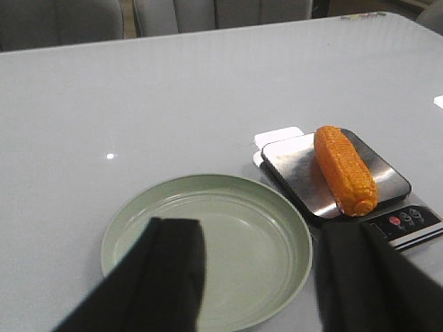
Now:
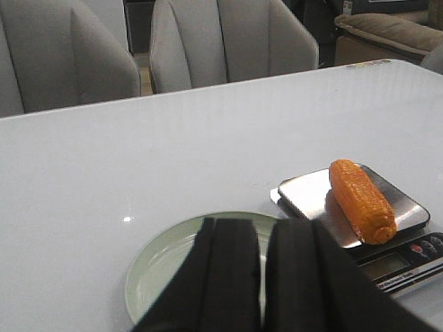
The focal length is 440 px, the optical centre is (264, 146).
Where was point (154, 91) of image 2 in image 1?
[137, 28]
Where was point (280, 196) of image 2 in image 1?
[263, 160]
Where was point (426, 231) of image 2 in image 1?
[405, 203]
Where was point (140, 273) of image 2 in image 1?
[118, 235]
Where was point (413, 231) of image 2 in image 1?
[393, 203]
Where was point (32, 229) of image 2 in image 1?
[7, 181]
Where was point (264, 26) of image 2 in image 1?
out of view
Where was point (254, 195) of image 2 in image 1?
[237, 153]
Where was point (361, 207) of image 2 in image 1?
[344, 179]
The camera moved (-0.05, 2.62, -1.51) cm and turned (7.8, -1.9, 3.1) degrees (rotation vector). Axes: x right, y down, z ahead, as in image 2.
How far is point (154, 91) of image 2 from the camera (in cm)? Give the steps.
In image 1: (137, 28)
Lens distortion: small
Corrected for the turn = (137, 28) rotated by (-7.8, 1.9, -3.1) degrees = (151, 97)
Parallax in y = 97 - 91 = 6 px, too small to triangulate
Depth: about 111.3 cm
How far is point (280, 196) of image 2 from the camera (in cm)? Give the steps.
In image 1: (263, 160)
Lens distortion: small
Corrected for the turn = (263, 160) rotated by (-7.8, 1.9, -3.1) degrees = (280, 220)
Parallax in y = 220 - 196 = 24 px
Pixels from centre = 220 - 146 = 74 px
Depth = (focal length * move down - pixels from centre * move ahead) / parallax = (440 * 2.62 - 74 * (-1.51)) / 24 = (1152.8 - (-111.74)) / 24 = 1264.54 / 24 = 52.7 cm
